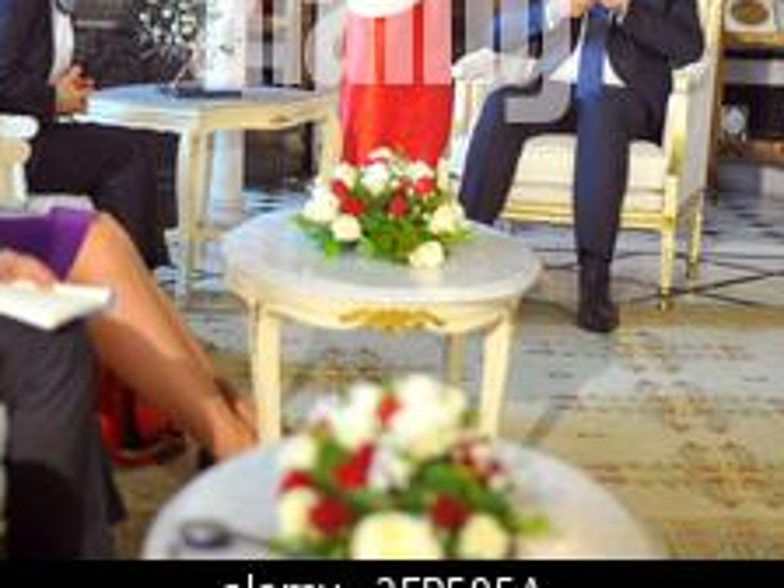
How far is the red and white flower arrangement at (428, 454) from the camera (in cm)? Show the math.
Opposite edges: (277, 523), (549, 523)
Actual span ≈ 35.9 cm
Span in the image = 549 - 277 = 272 px
Focal length ≈ 1890 px
Distance = focal length * actual span / span in the image = 1890 * 35.9 / 272 = 249.5 cm
